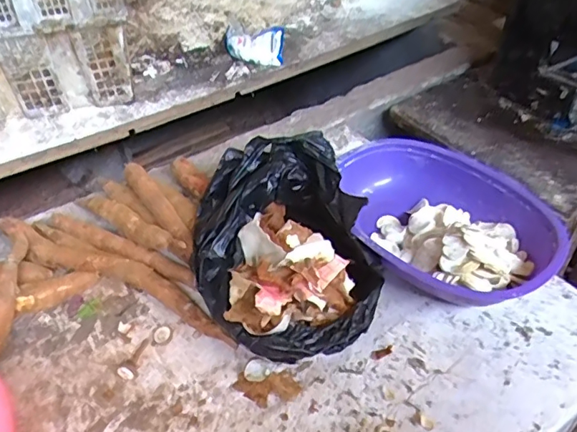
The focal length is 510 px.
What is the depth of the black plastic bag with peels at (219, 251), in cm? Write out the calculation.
Edges: (287, 136), (287, 364)
Real size ≈ 27.8 cm
Size in pixels = 364 - 136 = 228 px
Distance = focal length × real size / size in pixels = 510 × 27.8 / 228 = 62.2 cm
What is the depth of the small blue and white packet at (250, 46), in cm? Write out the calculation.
Edges: (224, 43), (283, 43)
Real size ≈ 11.6 cm
Size in pixels = 283 - 224 = 59 px
Distance = focal length × real size / size in pixels = 510 × 11.6 / 59 = 100.3 cm
